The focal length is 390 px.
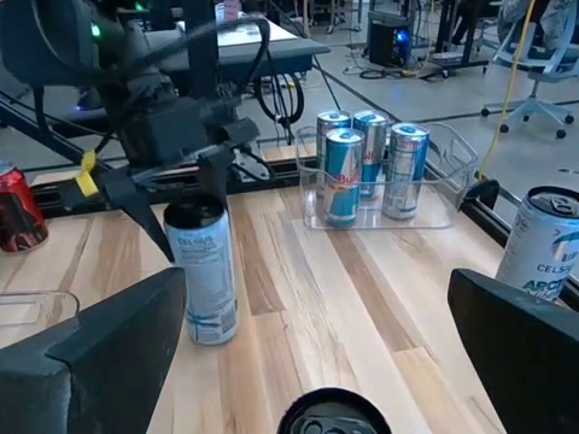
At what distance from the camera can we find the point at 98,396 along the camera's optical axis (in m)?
0.07

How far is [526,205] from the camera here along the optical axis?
35.8 centimetres

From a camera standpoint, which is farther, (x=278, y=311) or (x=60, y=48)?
(x=278, y=311)

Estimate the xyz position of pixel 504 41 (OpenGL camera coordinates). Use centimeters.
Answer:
(174.4, 142.3, -320.8)

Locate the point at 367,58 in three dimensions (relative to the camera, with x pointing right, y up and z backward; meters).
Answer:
(1.055, 2.154, -5.362)

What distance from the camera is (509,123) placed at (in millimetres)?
3322

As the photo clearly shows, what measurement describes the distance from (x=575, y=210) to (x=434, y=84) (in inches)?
174.68

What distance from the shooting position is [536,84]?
11.213 feet

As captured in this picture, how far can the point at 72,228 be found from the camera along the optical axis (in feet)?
2.00

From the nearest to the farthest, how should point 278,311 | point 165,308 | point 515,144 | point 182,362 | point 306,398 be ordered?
point 165,308, point 306,398, point 182,362, point 278,311, point 515,144

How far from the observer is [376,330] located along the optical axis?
1.416 feet

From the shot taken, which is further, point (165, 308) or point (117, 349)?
point (165, 308)

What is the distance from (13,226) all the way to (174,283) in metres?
0.56

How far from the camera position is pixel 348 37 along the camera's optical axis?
6.17 m

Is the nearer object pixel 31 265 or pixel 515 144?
pixel 31 265

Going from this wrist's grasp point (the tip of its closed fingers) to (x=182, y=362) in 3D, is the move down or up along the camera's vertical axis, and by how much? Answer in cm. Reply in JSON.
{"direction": "down", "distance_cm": 13.0}

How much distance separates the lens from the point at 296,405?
7.68 inches

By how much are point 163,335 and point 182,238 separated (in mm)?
250

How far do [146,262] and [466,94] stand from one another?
4.19 meters

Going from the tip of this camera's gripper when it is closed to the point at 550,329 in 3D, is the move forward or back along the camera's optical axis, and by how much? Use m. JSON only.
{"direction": "back", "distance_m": 0.037}

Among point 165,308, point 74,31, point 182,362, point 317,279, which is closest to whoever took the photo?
point 165,308

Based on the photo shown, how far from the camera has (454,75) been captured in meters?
4.64

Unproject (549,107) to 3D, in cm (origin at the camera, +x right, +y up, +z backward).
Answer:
(213.6, 89.8, -325.8)

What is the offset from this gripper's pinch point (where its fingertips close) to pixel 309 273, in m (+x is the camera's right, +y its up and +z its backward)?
(0.018, -0.054, -0.404)

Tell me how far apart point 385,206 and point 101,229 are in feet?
1.45

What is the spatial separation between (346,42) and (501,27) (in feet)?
10.23

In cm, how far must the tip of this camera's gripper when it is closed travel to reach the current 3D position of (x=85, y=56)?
23.4
